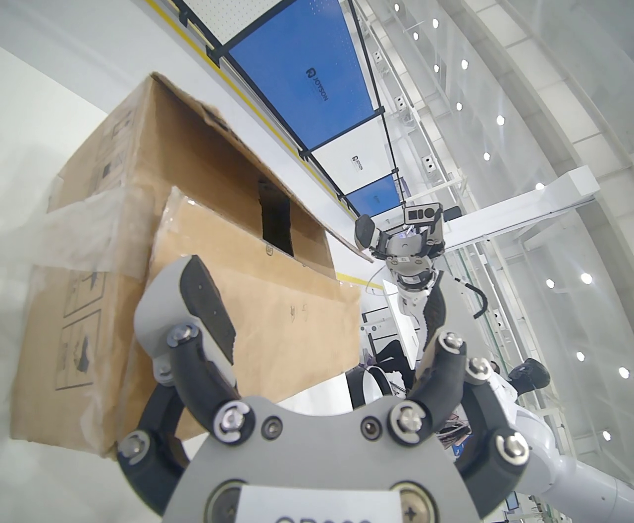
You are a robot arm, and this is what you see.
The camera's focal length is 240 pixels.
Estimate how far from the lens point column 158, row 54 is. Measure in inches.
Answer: Approximately 49.1 in.
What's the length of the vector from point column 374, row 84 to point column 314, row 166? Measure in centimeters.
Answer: Just about 129.0 cm.
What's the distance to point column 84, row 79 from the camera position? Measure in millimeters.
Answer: It's about 831 mm away.
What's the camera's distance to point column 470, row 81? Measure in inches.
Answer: Around 288.6 in.
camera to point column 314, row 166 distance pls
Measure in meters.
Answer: Close to 3.416 m.
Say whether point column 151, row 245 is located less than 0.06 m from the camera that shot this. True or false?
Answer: False
